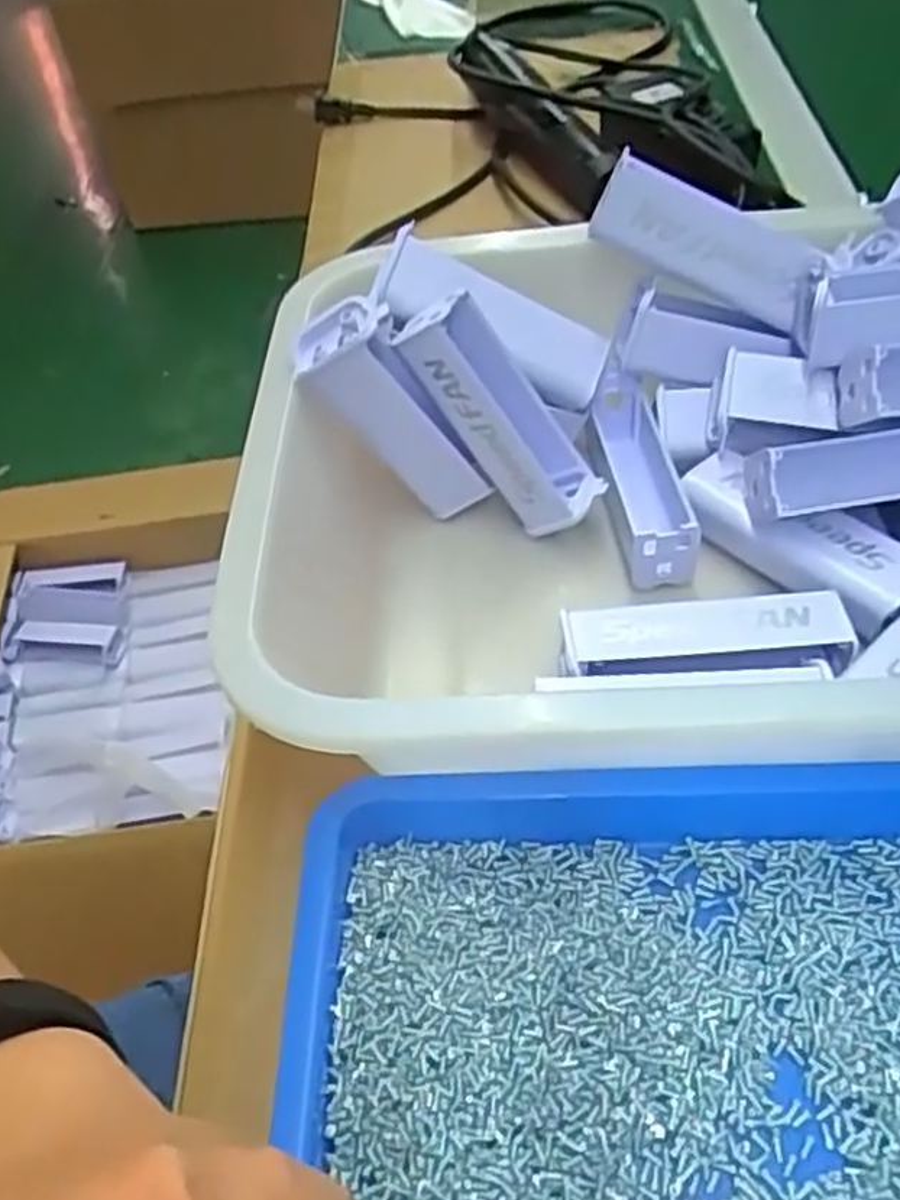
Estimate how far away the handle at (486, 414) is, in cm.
39.9
